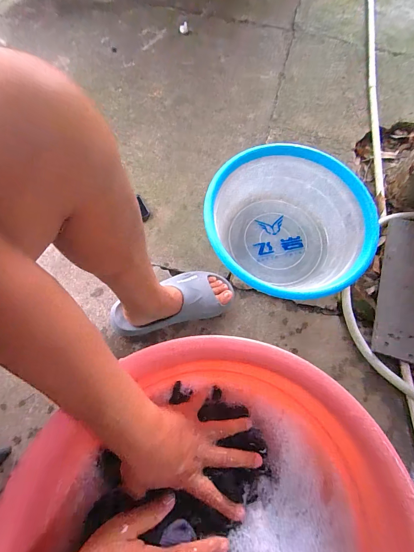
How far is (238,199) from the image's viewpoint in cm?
77.0

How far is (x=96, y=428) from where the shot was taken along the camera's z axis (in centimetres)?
28.1

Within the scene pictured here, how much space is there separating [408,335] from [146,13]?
1.343 meters

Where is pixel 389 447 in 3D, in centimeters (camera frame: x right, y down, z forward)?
(21.0, 19.8, 33.0)

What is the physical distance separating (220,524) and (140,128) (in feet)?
3.111

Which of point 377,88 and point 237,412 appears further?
point 377,88

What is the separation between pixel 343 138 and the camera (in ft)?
2.929

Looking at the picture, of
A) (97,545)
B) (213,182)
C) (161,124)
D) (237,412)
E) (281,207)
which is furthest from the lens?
(161,124)

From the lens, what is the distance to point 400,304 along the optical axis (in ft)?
2.320

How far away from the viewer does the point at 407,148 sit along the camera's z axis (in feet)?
3.076

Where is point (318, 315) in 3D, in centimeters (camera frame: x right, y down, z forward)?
(28.3, 10.0, 72.5)

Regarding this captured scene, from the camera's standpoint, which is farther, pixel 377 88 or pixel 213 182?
pixel 377 88

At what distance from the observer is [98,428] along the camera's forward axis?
0.282 m

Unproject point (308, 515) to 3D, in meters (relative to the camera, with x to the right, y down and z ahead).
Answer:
(0.133, 0.312, 0.373)

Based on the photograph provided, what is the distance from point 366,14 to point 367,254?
1.151 m

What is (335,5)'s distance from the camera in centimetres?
114.8

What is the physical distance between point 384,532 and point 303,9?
62.12 inches

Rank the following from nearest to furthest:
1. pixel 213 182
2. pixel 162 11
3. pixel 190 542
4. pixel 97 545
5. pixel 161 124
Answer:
pixel 97 545, pixel 190 542, pixel 213 182, pixel 161 124, pixel 162 11

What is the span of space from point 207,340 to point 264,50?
3.926 feet

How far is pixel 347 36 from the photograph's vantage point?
110.1cm

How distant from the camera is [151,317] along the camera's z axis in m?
0.607

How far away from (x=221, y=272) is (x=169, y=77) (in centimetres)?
72.4

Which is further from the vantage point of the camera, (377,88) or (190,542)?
(377,88)
